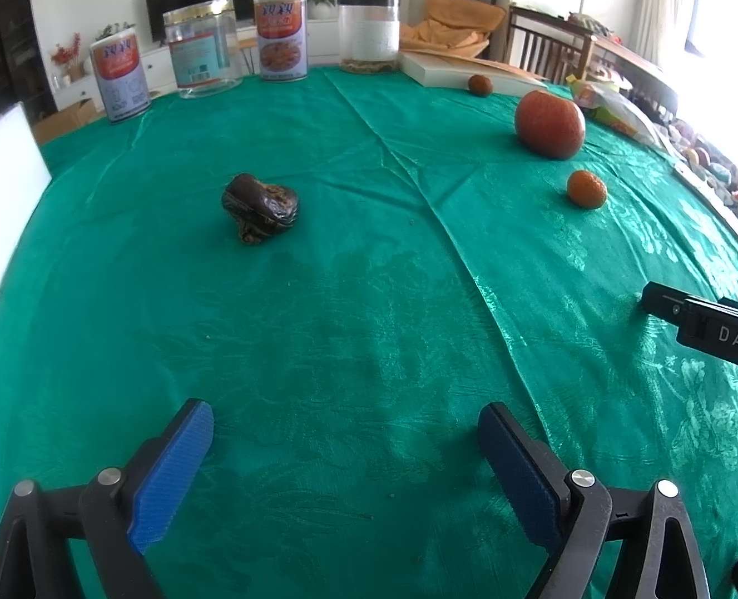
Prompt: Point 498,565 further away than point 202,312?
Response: no

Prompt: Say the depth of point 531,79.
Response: 15.1 inches or so.

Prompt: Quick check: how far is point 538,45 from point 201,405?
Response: Around 94.6 inches, point to point.

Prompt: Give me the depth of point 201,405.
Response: About 3.9 inches from the camera.

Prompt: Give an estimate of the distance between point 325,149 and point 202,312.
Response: approx 6.1 inches

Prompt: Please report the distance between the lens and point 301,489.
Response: Approximately 3.8 inches.

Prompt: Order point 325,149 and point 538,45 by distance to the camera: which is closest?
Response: It looks like point 325,149 is nearer.

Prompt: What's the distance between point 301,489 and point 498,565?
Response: Straight line: 2.8 inches.

